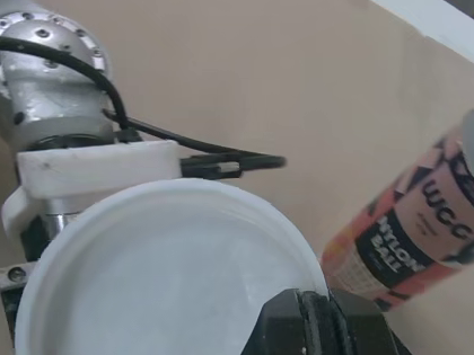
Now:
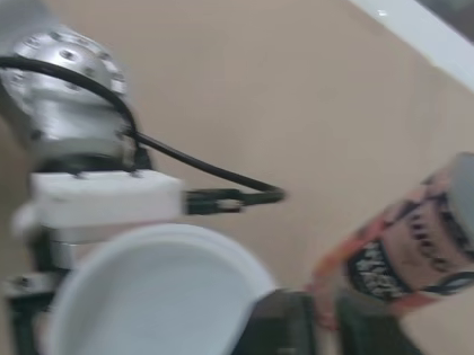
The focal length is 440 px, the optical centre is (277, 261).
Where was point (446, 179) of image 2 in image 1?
[459, 139]
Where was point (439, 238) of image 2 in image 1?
[457, 202]
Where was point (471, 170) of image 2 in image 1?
out of view
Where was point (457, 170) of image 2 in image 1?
[469, 129]
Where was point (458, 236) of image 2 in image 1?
out of view
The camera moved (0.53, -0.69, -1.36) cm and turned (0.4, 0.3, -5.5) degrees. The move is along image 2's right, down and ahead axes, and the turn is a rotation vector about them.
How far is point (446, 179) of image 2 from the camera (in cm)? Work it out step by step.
Same point in image 1: (459, 139)
Lens distortion: small
Corrected for the turn = (459, 139) rotated by (-0.4, -0.3, 5.5) degrees = (467, 160)
Shift in x = 467 − 446 = 21 px
Pixels from centre = 467 − 277 = 190 px
Depth = (focal length × move right − pixels from centre × move ahead) ÷ shift = (440 × 0.53 − 190 × (-1.36)) ÷ 21 = (233.2 − (-258.4)) ÷ 21 = 491.6 ÷ 21 = 23.4 cm
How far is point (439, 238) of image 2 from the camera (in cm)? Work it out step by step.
Same point in image 1: (457, 202)
Lens distortion: small
Corrected for the turn = (457, 202) rotated by (-0.4, -0.3, 5.5) degrees = (459, 223)
Shift in x = 459 − 439 = 20 px
Pixels from centre = 459 − 277 = 182 px
Depth = (focal length × move right − pixels from centre × move ahead) ÷ shift = (440 × 0.53 − 182 × (-1.36)) ÷ 20 = (233.2 − (-247.52)) ÷ 20 = 480.72 ÷ 20 = 24.0 cm
